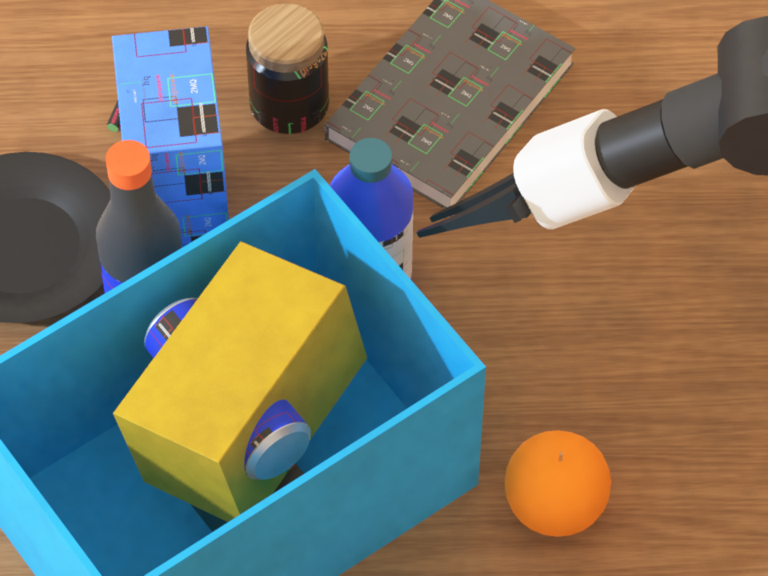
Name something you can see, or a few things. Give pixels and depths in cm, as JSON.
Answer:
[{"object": "jar", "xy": [287, 69], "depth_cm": 207.7}]

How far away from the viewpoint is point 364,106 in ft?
7.023

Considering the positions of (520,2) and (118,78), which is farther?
(520,2)

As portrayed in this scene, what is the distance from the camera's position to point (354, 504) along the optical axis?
1.874 meters

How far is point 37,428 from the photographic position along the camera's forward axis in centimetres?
194.0

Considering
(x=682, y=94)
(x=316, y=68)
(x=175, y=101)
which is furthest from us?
(x=316, y=68)

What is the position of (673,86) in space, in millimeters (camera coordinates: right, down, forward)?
(231, -160, 2177)

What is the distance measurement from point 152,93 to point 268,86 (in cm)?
16.3

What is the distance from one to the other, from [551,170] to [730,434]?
0.277 meters

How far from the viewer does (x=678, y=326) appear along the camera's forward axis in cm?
205.9

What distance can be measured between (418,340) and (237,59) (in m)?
0.379

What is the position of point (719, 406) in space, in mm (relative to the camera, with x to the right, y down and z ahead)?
(249, 87, 2022)

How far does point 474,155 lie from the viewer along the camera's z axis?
211.6 cm

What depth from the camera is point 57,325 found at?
186.0 centimetres

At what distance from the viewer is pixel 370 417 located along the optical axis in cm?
201.3

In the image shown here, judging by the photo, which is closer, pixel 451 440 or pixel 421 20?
pixel 451 440

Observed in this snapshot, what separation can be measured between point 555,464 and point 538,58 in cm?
39.4

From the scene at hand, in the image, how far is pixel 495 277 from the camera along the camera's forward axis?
2082mm
